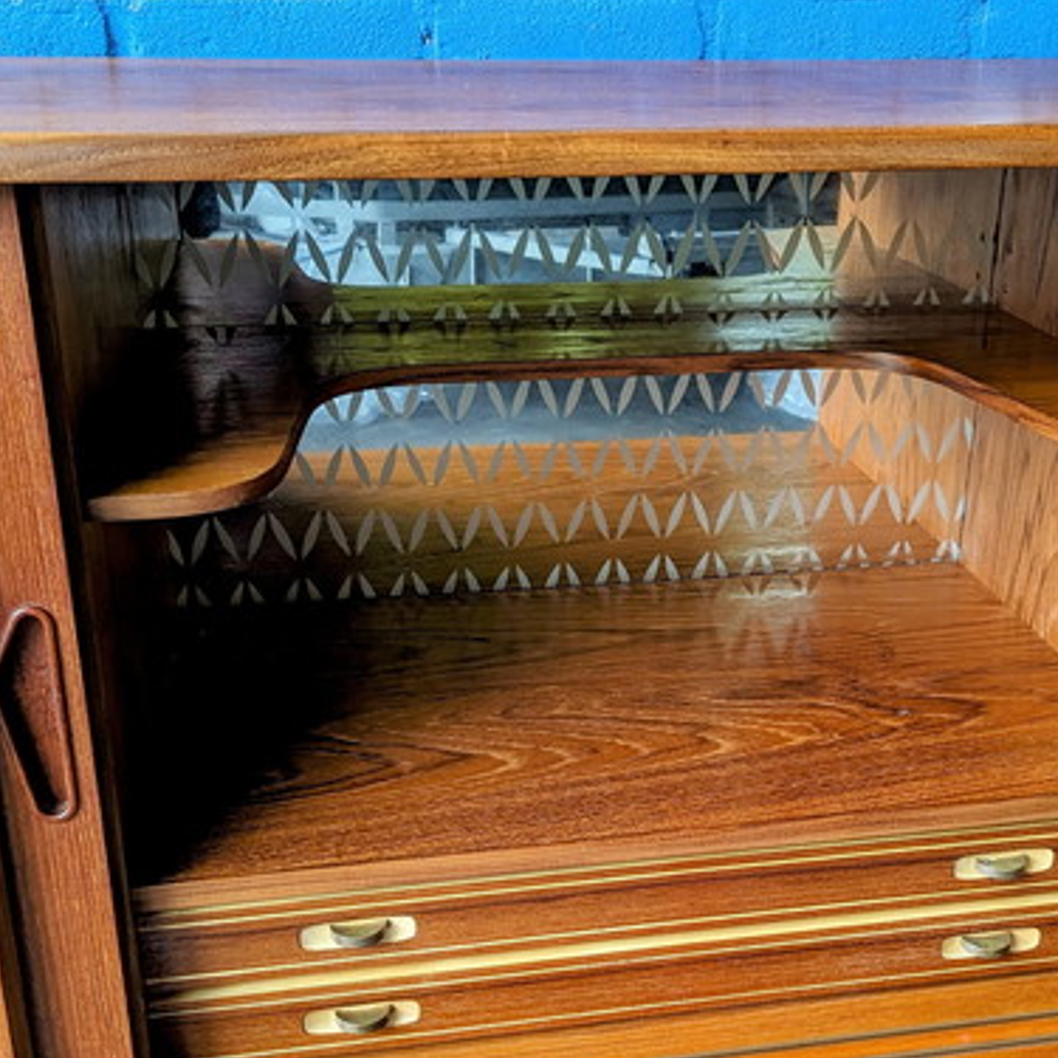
<question>What's the camera depth reading for the painted brick at (266, 23)? Use a full sentence.</question>
<answer>The painted brick at (266, 23) lies at roughly 1.6 m from the camera.</answer>
<question>distance from camera to the curved wooden shelf at (588, 339)? Use a full sentence.</question>
<answer>The curved wooden shelf at (588, 339) appears at a camera distance of 1.6 m.</answer>
<question>Is the spot at pixel (469, 430) nearer than 3.1 m to the camera or not? Write 1 for yes and 0 for no.</question>
<answer>1</answer>
<question>Next, the distance between the painted brick at (266, 23) and the curved wooden shelf at (588, 339). Use a full sentence.</question>
<answer>A straight line from the painted brick at (266, 23) to the curved wooden shelf at (588, 339) would be 0.3 m long.</answer>
<question>From where this photo was taken, how far away is the spot at pixel (424, 198)? Use a full sentence.</question>
<answer>Seen from the camera, the spot at pixel (424, 198) lies at a depth of 1.6 m.</answer>
